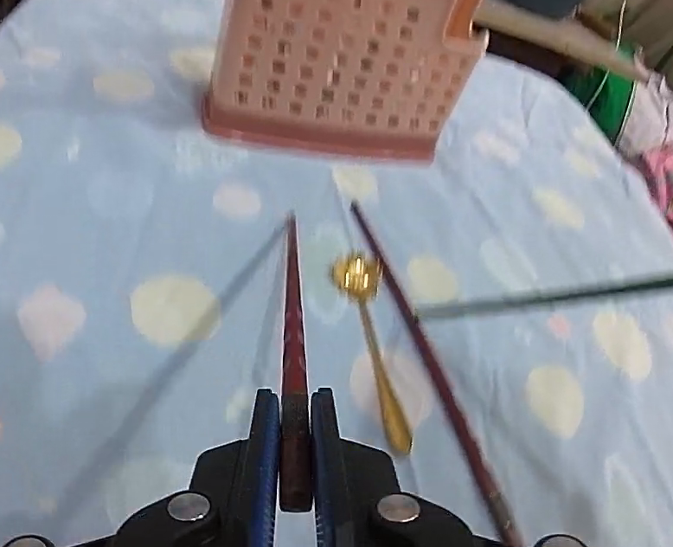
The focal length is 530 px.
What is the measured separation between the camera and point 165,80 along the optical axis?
1.259 ft

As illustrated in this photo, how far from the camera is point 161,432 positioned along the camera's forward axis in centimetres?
21.5

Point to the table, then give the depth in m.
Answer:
(34, 241), 0.255 m

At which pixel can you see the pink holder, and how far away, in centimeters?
(336, 67), 33.1 centimeters

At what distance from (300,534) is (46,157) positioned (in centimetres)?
26.7

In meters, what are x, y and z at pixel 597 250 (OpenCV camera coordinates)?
(0.219, -0.018, 0.408)

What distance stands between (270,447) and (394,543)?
3.6 centimetres

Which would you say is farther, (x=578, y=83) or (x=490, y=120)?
(x=578, y=83)

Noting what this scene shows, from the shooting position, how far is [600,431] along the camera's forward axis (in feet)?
0.939

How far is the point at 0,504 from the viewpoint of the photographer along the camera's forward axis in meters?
0.169

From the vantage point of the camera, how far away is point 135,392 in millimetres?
223

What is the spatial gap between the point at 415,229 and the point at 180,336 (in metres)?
0.175

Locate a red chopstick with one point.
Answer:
(293,327)

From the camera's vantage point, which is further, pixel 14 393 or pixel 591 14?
pixel 591 14

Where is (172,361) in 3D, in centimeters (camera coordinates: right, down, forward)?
(-7.6, 4.1, 23.9)

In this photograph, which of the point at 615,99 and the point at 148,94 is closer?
the point at 148,94

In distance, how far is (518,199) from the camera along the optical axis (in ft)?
1.366

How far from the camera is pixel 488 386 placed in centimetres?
28.5

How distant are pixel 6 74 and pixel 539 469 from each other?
0.457 metres

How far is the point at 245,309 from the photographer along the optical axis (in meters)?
0.272
